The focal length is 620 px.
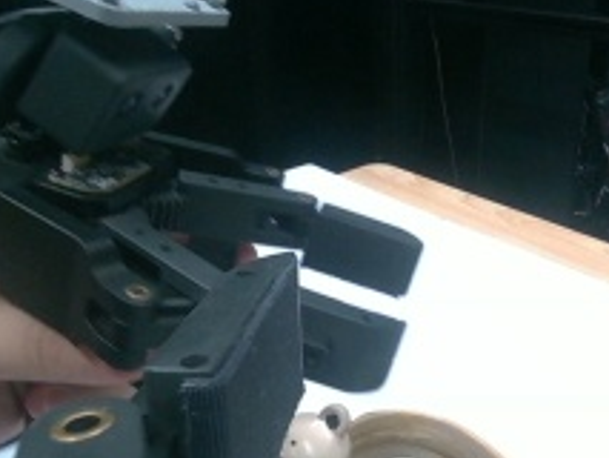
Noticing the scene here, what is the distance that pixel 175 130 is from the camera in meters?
1.312

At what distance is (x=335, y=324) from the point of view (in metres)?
0.164

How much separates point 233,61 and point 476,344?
3.559 ft

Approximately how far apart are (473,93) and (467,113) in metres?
0.059

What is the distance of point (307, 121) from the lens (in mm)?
1501

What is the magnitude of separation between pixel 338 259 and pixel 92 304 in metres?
0.094

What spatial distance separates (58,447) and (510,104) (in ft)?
4.963

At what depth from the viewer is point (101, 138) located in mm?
190

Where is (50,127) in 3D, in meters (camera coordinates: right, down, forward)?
(-0.067, -0.027, 0.183)

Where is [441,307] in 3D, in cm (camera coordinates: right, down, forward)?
(9.7, 5.6, 43.0)

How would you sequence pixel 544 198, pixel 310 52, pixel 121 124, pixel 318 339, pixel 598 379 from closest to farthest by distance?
1. pixel 318 339
2. pixel 121 124
3. pixel 598 379
4. pixel 310 52
5. pixel 544 198

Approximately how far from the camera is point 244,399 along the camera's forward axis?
77mm

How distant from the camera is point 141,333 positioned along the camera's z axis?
0.156 m

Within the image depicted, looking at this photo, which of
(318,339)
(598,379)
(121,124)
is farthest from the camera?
(598,379)

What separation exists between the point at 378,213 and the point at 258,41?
89.5cm

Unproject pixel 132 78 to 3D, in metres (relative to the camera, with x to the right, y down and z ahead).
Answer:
(-0.045, -0.040, 0.181)

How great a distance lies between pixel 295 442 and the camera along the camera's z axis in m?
0.190

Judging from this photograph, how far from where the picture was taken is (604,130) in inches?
72.25

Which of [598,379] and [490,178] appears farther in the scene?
[490,178]

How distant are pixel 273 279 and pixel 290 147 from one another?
1407 millimetres

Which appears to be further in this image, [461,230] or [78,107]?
[461,230]

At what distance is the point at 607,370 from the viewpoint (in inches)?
13.75
